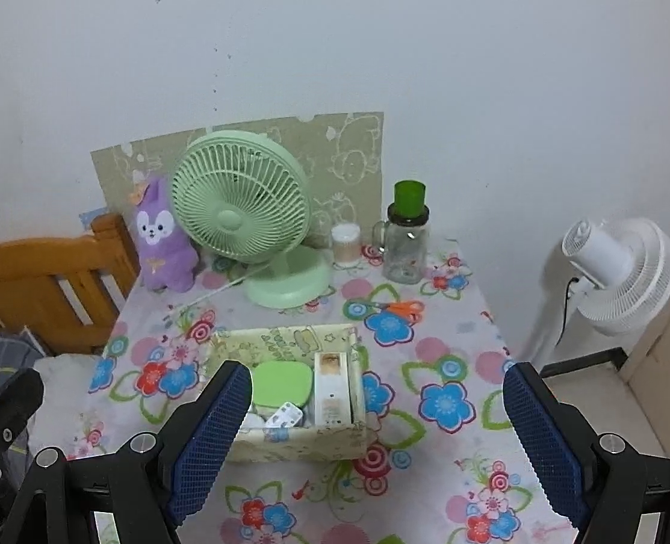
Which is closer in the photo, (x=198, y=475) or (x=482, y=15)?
(x=198, y=475)

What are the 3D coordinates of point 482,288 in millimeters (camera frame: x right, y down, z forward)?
(375, 43, 896)

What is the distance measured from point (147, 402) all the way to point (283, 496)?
264mm

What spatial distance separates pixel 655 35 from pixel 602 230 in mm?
492

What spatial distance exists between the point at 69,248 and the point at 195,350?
447 mm

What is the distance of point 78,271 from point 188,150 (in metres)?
0.553

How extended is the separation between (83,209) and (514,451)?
0.928 meters

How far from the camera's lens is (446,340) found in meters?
0.564

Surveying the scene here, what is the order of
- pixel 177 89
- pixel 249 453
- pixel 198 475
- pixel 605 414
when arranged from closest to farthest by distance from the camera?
pixel 198 475 < pixel 249 453 < pixel 177 89 < pixel 605 414

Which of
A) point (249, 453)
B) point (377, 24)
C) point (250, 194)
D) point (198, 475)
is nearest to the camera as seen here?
point (198, 475)

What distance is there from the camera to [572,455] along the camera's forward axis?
0.063 meters

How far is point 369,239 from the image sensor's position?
786 millimetres

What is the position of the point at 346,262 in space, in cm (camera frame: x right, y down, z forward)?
(2.2, -1.9, 72.2)

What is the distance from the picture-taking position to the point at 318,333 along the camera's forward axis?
1.587 ft

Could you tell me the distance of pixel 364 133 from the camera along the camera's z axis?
0.642m

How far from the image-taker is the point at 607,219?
771 millimetres

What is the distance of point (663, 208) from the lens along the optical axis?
746 millimetres

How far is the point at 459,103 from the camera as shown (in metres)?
0.604

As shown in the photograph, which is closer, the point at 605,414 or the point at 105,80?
the point at 105,80

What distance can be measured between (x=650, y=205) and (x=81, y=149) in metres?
1.406

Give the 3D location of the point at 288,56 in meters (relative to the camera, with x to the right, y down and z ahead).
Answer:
(-0.087, -0.358, 0.545)

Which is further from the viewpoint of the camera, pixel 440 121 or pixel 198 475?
pixel 440 121

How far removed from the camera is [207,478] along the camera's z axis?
83 millimetres
